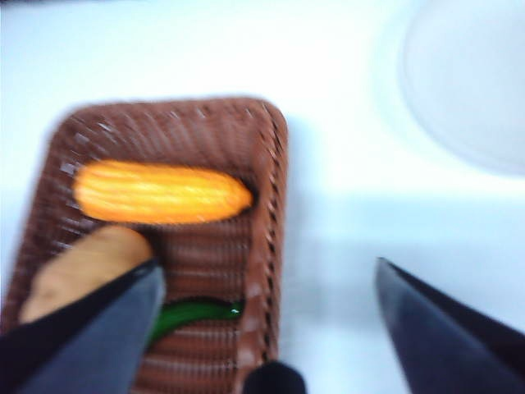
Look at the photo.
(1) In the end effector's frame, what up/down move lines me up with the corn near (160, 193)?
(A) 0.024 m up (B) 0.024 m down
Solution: B
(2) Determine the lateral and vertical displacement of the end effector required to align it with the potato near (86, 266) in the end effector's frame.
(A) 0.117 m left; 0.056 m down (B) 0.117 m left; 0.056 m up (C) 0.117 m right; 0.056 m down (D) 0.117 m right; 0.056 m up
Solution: A
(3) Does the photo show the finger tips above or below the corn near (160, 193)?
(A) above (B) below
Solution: B
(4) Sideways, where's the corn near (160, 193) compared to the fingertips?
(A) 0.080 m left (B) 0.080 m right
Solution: A
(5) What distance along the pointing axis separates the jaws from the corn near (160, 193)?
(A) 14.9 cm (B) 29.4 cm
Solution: A
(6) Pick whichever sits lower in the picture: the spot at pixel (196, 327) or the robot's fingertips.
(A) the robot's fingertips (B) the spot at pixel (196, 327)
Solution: B
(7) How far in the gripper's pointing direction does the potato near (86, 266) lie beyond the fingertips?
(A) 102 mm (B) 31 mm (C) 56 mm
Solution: A
